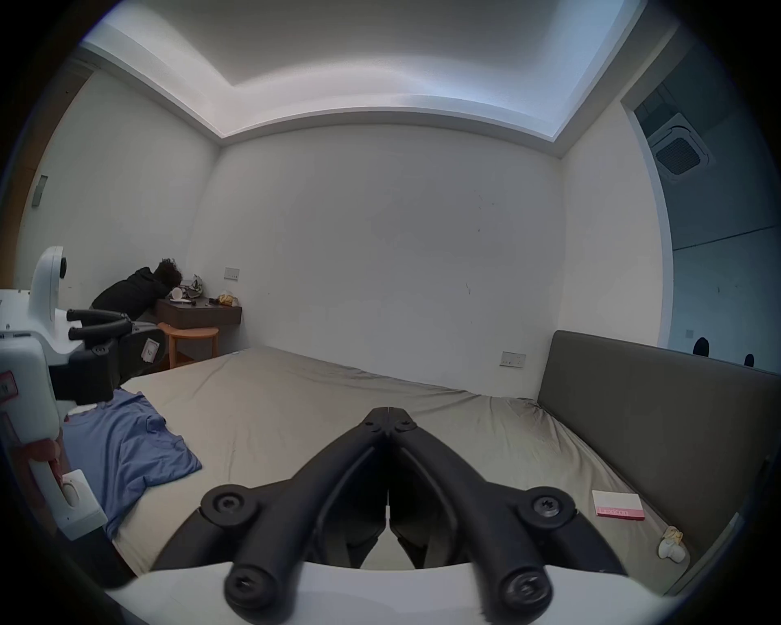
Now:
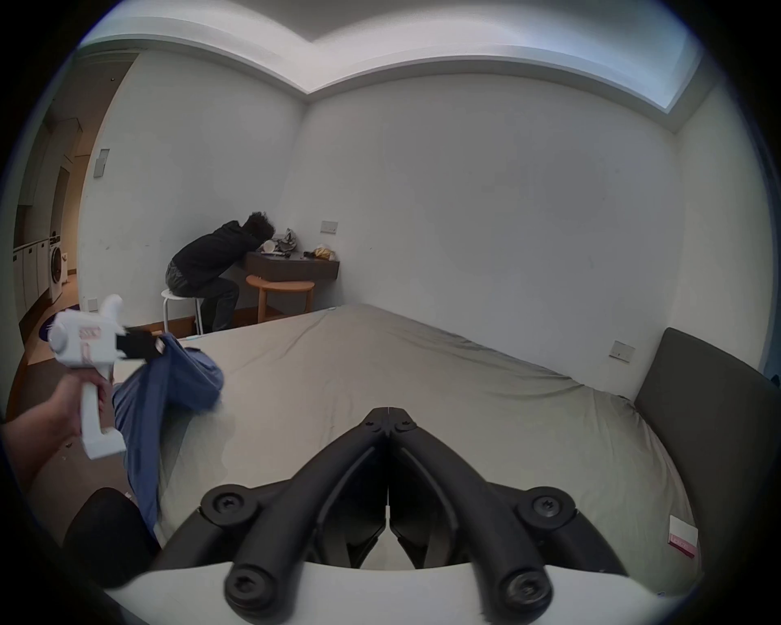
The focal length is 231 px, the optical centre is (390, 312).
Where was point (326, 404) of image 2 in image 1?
[229, 434]
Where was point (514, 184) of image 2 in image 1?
[394, 226]
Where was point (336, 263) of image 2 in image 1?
[238, 308]
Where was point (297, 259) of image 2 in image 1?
[203, 306]
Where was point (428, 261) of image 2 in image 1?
[320, 302]
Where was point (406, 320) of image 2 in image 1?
[304, 359]
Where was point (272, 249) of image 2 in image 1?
[180, 296]
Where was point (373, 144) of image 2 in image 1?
[273, 192]
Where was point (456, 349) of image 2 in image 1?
[350, 380]
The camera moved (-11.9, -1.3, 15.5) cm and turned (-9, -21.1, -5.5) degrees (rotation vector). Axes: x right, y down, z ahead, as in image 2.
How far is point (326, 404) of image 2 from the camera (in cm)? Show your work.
Same point in image 1: (229, 434)
Lens distortion: too large to triangulate
Estimated depth ≈ 58.6 cm
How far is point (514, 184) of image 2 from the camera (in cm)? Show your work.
Same point in image 1: (394, 226)
Lens distortion: too large to triangulate
Estimated depth ≈ 105.4 cm
